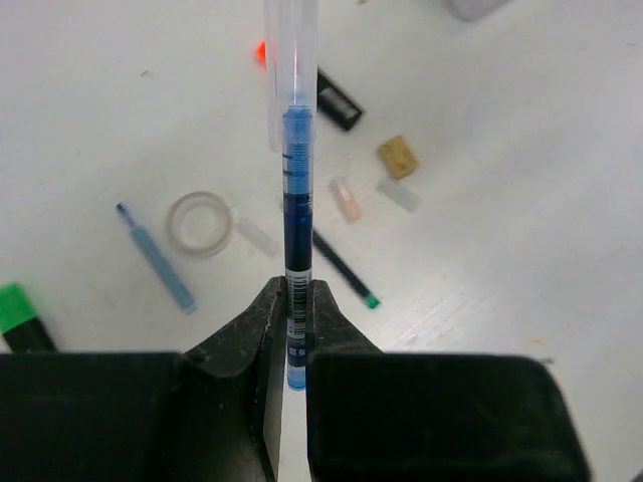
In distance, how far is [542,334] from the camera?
0.340 metres

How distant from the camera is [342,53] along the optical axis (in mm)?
352

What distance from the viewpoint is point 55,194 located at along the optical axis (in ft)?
1.047

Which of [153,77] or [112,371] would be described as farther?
[153,77]

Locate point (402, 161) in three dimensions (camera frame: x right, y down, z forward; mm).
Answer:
(75, -71, 335)

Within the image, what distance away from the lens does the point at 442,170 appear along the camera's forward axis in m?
0.348

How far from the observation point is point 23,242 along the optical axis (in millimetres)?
313

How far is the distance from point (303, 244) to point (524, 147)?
0.312 metres

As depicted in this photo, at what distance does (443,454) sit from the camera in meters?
0.029

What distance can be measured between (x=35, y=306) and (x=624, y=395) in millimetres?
498

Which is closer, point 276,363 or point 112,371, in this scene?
point 112,371

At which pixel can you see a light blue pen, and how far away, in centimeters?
(156,258), 31.4 centimeters

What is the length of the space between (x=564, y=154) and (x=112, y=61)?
41.1 centimetres

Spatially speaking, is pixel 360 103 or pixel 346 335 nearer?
pixel 346 335

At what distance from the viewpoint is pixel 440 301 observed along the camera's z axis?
0.336 meters

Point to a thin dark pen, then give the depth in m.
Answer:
[342, 269], 0.329 m

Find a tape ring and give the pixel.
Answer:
(201, 223)

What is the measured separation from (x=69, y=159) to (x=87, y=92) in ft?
0.194

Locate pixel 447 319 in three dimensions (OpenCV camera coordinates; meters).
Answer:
(0.114, 0.064, 0.334)

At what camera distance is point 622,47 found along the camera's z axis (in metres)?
0.376

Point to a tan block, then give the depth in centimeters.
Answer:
(399, 157), 33.5 centimeters
